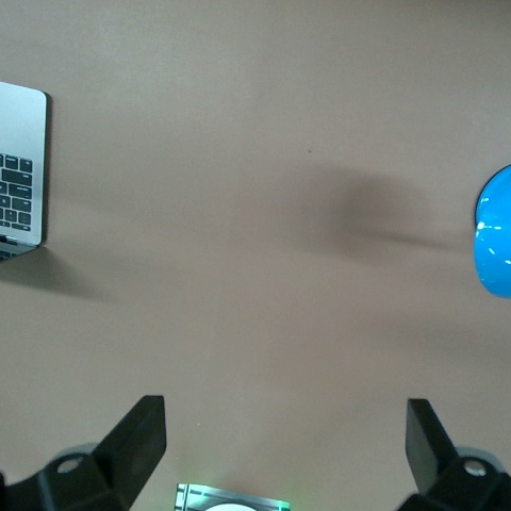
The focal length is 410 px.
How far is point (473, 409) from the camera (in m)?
0.652
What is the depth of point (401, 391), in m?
0.646
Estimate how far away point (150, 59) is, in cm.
52.7
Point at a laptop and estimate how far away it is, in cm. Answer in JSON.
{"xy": [10, 112], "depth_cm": 53.8}
